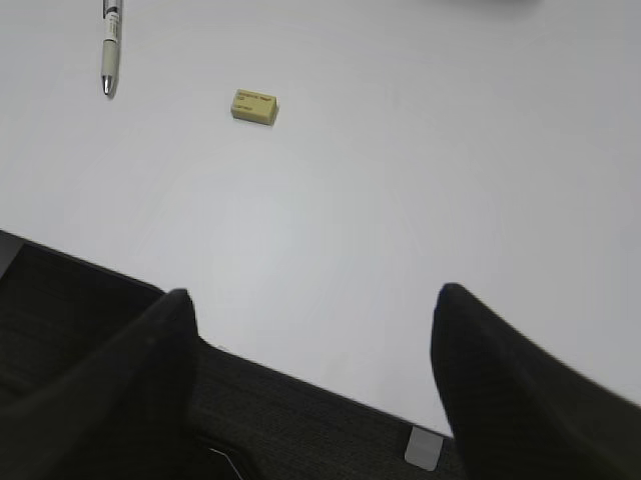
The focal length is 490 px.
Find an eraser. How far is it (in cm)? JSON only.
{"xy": [254, 107], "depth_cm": 38.2}
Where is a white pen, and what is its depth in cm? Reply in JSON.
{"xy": [110, 47], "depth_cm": 41.3}
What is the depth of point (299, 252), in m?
0.340
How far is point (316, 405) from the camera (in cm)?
93.1
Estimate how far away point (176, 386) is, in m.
0.105
